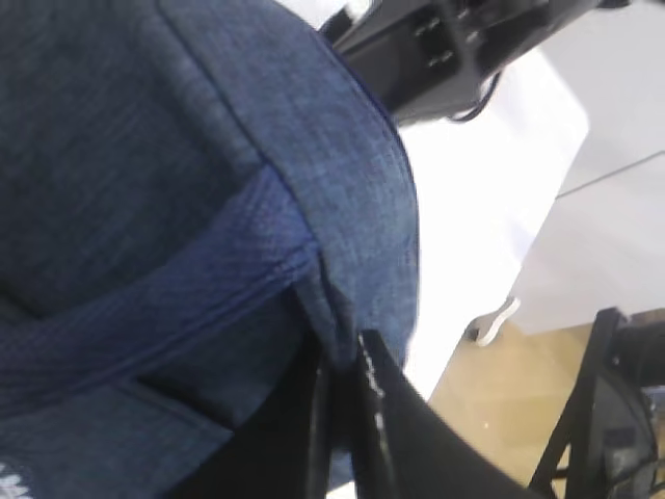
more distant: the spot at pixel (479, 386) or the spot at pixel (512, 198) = spot at pixel (479, 386)
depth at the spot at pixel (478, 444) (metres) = 1.43
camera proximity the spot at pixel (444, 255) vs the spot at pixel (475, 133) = spot at pixel (444, 255)
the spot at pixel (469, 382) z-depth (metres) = 1.48
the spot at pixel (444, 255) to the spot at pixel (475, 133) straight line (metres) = 0.16
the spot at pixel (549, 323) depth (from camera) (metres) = 1.55
